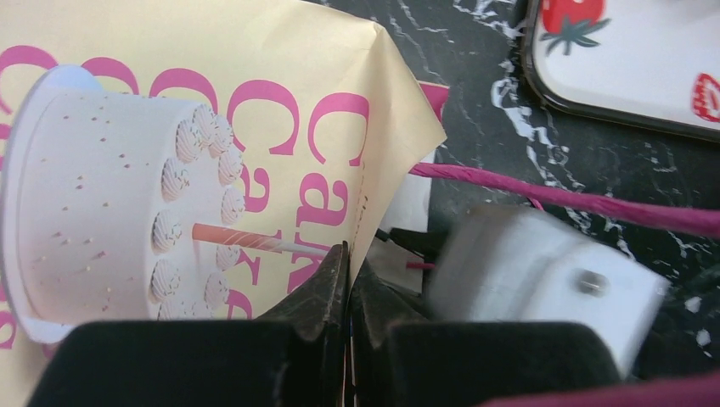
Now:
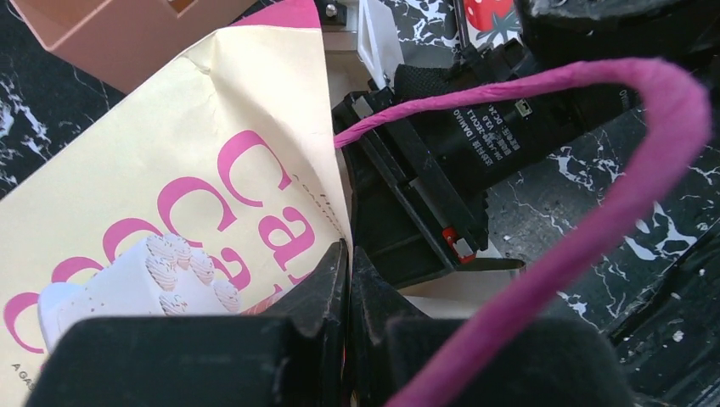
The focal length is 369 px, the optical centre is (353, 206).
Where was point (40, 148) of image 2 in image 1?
out of view
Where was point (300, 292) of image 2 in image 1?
on the gripper
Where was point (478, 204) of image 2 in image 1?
moved
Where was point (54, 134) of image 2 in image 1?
out of view
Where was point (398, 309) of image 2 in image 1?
on the gripper
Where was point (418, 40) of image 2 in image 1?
[478, 16]
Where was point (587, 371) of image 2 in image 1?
on the gripper
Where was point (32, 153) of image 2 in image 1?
out of view
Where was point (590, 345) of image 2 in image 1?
on the gripper
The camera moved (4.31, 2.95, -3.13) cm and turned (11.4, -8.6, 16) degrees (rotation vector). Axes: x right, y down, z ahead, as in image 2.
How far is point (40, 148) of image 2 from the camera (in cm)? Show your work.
Match in image 1: out of view, so can't triangulate
Depth ≈ 34.0 cm
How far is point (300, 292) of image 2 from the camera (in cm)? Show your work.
Match in image 1: it moves with the camera, so can't triangulate
Depth ≈ 9.3 cm
